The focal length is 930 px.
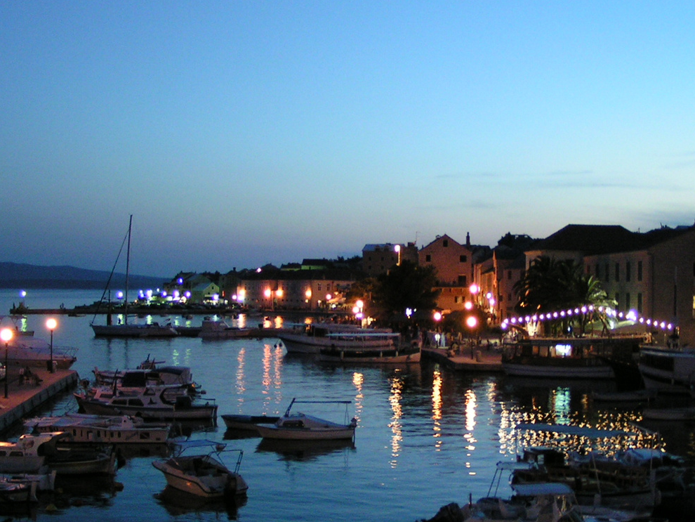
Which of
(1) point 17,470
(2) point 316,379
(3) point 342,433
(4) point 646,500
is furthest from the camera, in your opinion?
(2) point 316,379

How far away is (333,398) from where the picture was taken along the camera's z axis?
56846 mm

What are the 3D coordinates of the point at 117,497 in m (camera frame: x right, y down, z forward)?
(-7.33, 7.54, 29.90)

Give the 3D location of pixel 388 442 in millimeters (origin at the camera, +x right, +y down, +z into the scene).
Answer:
(1769, 7822, 39914)

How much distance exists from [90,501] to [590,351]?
47528mm

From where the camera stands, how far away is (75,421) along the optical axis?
39.1 meters

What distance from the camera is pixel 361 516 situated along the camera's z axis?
27.2m

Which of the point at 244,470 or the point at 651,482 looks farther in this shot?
the point at 244,470

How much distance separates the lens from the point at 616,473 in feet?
92.3

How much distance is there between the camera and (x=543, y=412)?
5013 centimetres

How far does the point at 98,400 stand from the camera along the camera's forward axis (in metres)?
47.1

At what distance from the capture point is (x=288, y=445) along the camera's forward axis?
39271 millimetres

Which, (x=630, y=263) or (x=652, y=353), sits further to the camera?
(x=630, y=263)

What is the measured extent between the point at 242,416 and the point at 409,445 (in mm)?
8955

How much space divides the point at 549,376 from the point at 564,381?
3.76ft

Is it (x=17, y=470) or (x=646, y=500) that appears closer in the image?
(x=646, y=500)

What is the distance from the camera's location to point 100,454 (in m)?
32.8

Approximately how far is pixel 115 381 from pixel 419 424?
57.2ft

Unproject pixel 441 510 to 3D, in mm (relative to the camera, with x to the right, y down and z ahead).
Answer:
(2523, 6659, 24725)

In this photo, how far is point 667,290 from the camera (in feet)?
227

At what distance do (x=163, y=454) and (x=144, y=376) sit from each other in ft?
58.8

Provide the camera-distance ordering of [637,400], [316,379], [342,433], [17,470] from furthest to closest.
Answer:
[316,379] → [637,400] → [342,433] → [17,470]

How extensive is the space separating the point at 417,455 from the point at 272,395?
880 inches
